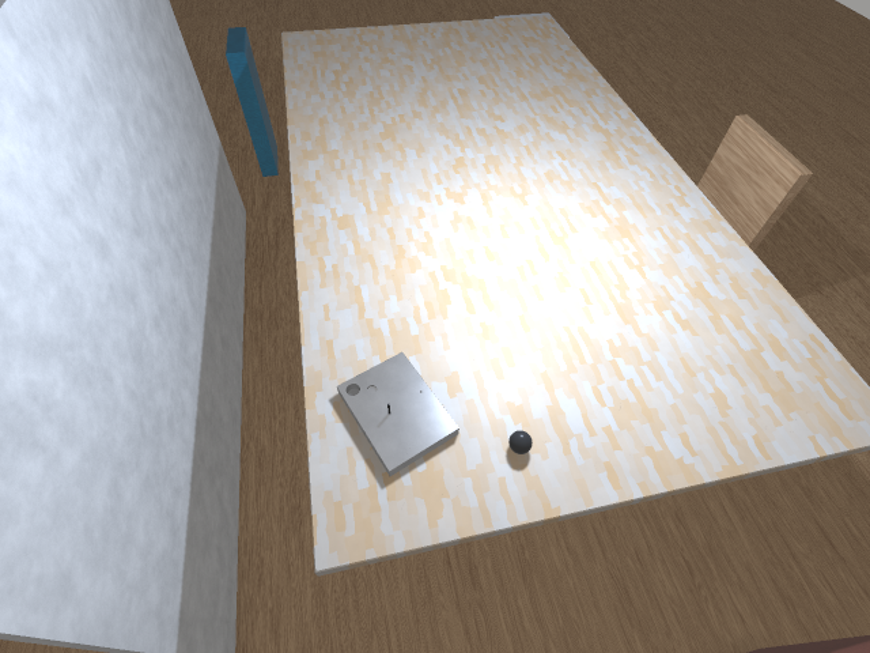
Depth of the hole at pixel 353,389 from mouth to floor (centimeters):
1.8 cm
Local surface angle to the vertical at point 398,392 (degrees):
90 deg
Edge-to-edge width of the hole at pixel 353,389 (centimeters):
2.5 cm
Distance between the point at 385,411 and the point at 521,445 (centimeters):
23.9 cm
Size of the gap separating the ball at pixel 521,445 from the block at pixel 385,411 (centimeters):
8.6 cm
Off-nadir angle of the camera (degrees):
37 deg
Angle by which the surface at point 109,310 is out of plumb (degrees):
0 deg
